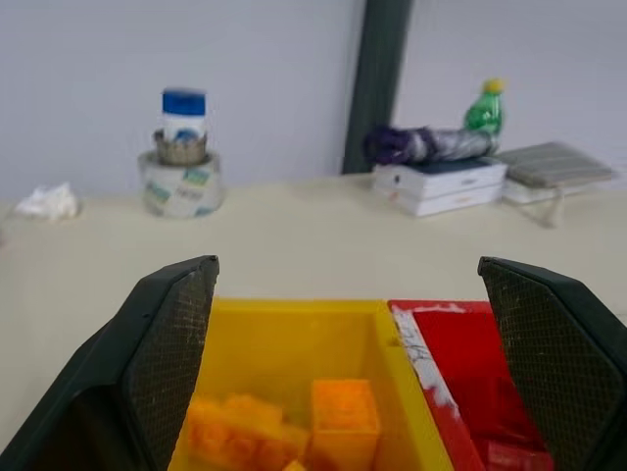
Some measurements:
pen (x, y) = Not visible.
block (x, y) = column 345, row 421
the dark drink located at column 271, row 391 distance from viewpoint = Dark drink not found.
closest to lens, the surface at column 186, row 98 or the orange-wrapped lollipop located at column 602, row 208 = No orange-wrapped lollipop in this image.
